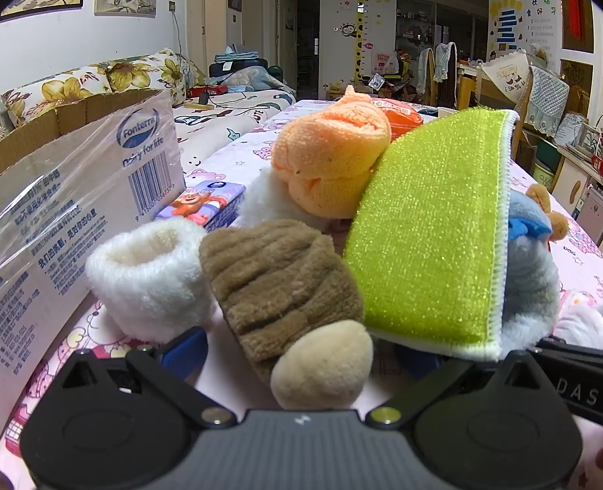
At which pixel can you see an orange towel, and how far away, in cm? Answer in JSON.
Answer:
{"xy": [330, 154], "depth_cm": 14.1}

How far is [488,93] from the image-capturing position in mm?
1363

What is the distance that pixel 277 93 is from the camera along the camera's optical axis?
144.0cm

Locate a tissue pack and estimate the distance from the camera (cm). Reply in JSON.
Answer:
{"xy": [203, 204], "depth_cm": 19.8}

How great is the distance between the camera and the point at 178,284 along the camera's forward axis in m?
0.113

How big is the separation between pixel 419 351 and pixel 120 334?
14.8 centimetres

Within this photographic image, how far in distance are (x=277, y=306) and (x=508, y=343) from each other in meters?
0.099

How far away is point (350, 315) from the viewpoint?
0.091m

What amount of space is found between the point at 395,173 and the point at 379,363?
0.291ft

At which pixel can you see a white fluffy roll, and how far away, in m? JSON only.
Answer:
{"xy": [149, 274], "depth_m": 0.109}

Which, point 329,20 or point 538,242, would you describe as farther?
point 329,20

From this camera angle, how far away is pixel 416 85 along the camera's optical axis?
309.6cm

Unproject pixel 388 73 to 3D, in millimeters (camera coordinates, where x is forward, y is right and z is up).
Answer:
(3076, 1089, 2187)

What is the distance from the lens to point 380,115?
0.147 m

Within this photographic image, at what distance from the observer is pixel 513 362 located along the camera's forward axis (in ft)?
0.224

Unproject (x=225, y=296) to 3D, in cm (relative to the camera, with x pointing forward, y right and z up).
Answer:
(9.1, -2.5, -1.7)

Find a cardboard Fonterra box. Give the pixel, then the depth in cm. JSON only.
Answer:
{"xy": [72, 209], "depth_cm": 11.8}

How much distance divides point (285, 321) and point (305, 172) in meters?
0.088

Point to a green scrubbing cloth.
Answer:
(430, 244)

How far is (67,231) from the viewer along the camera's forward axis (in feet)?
0.382

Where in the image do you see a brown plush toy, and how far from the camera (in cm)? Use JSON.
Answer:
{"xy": [280, 286], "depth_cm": 8.9}

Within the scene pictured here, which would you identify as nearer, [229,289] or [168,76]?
[229,289]
